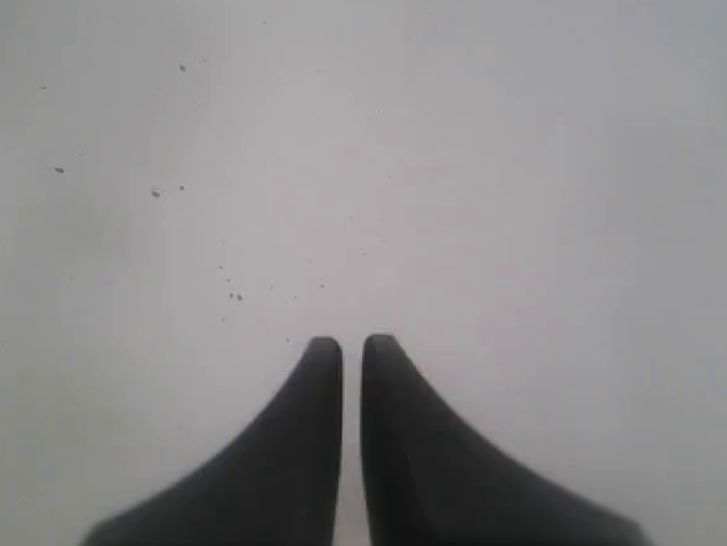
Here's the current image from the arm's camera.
How far do you reckon pixel (250, 459) is from pixel (289, 451)? I need it in cm. Format: JSON -> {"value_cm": 0.5}
How far into the scene is pixel (289, 451), counting from the camera? I need it in cm. Format: JSON -> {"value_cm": 7.6}
Measure pixel (424, 422) to pixel (426, 497), straight line. I need it in cm. Format: JSON -> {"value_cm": 2.0}
In this image, which is closer: pixel (206, 485) or pixel (410, 409)? Format: JSON -> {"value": "pixel (206, 485)"}
Need depth of pixel (186, 505) from the camera. I need it in cm. Format: JSON -> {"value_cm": 6.3}
Say the depth of pixel (250, 459). I need it in cm. Format: JSON -> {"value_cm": 7.4}
